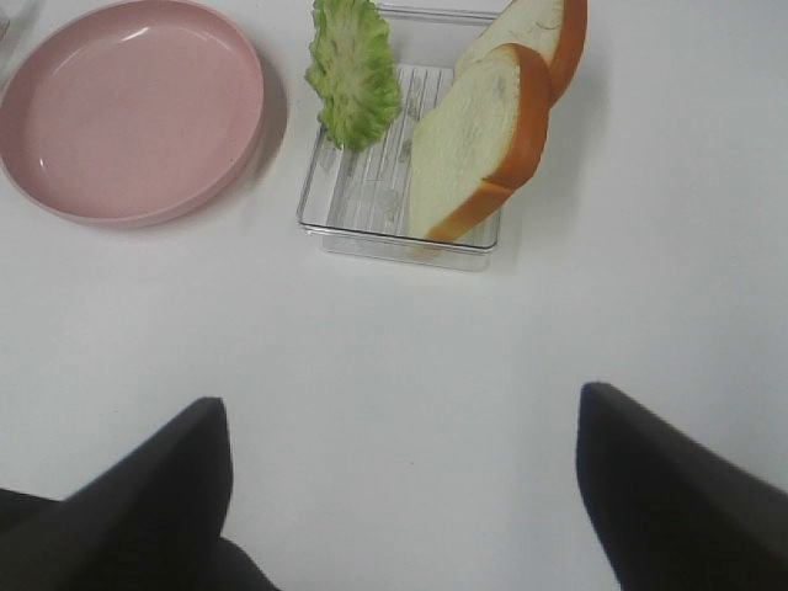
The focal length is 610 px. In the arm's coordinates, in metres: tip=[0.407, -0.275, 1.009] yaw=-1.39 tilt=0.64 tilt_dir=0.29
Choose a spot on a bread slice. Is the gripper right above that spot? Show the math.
Bread slice: pixel (480, 142)
Where the gripper would land: (416, 438)
Error right in the image ≈ 0.039 m
Error up in the image ≈ 0.164 m
Image right, in the arm's axes = (cos(yaw), sin(yaw)) = (cos(-1.39), sin(-1.39)) = (0.180, -0.984)
Image up, in the arm's axes = (-sin(yaw), cos(yaw)) = (0.984, 0.180)
Move = error right · image right + error up · image up = 0.039 · (0.180, -0.984) + 0.164 · (0.984, 0.180) = (0.168, -0.009) m
Target = tip + move = (0.407, -0.275) + (0.168, -0.009) = (0.575, -0.284) m
Length of the move = √(0.168² + (-0.009)²) = 0.168 m
Lined up (within 0.02 m)? 0.168 ≥ 0.02, so no
